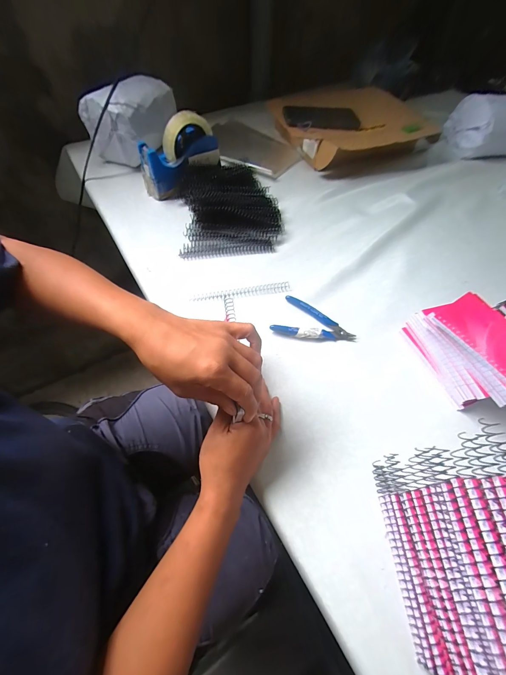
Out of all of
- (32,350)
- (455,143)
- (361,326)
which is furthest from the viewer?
(32,350)

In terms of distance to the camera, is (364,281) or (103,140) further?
(103,140)

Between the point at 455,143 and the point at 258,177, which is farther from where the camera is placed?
the point at 455,143

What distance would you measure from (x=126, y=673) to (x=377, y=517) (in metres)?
0.252

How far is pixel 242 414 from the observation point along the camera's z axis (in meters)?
0.266

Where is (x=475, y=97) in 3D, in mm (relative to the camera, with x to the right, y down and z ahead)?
(511, -551, 629)

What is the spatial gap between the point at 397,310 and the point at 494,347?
140mm

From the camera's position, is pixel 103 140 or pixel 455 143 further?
pixel 455 143

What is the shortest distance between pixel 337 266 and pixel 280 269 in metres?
0.108

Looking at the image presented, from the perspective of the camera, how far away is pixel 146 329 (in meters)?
0.238

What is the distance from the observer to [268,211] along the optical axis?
0.518 m

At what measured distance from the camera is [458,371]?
349 mm

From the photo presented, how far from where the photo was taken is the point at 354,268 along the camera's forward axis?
1.599 ft

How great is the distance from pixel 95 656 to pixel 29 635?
7.1cm

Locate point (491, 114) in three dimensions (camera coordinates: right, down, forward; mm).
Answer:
(535, -500, 614)

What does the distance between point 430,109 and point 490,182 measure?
438 millimetres

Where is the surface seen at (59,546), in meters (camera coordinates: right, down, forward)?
(-0.144, 0.156, 0.204)

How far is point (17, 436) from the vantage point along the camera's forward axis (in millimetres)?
216

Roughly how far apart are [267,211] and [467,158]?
568mm

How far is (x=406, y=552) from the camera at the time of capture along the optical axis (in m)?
0.260

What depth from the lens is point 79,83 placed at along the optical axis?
683mm

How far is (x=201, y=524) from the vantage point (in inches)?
9.91

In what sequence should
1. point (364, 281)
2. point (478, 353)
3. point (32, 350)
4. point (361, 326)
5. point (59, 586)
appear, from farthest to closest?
point (32, 350), point (364, 281), point (361, 326), point (478, 353), point (59, 586)
